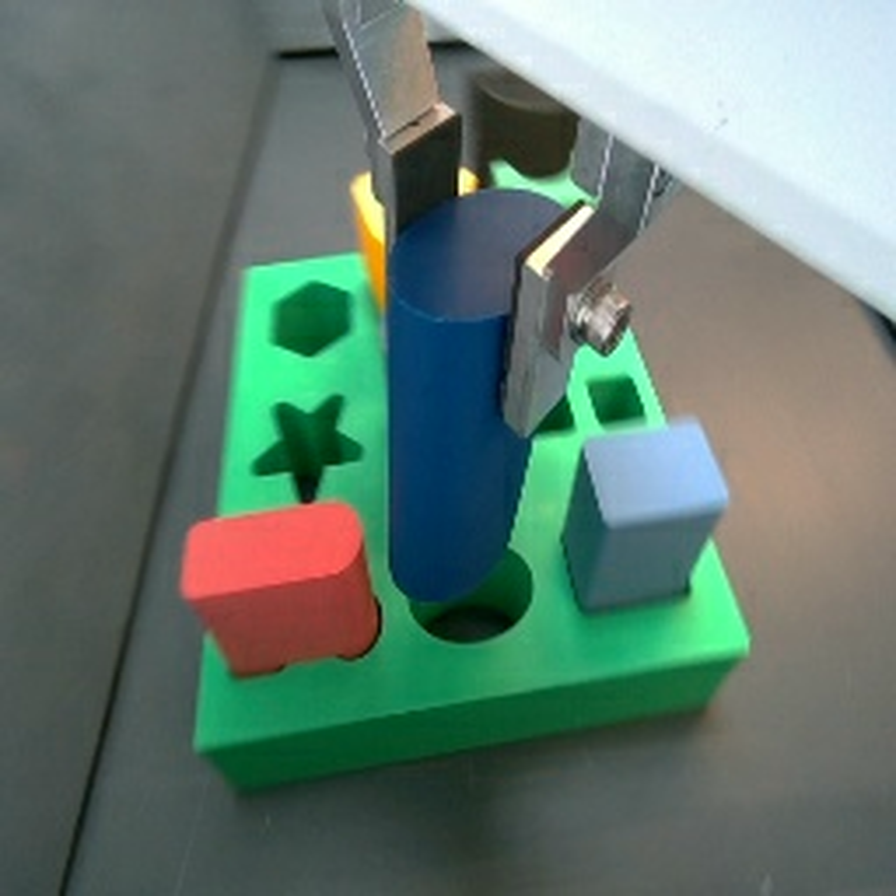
Depth estimate for the green board at <701, 649>, please. I need it in centimeters. -> roughly 22.7 cm
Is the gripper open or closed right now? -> It's closed around an object, with the jaws held apart by it.
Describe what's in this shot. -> A metal gripper holds a dark blue cylinder over a round hole in a green shape-sorting board, with red, light blue and yellow-orange pieces around it on a dark surface.
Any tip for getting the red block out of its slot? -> Grip its sides, lift straight up
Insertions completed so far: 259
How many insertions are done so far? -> 259 insertions have been completed so far.
Say how far the red block at <281, 586> is from the light blue cube at <652, 519>. I need it in centimeters. -> roughly 13.4 cm
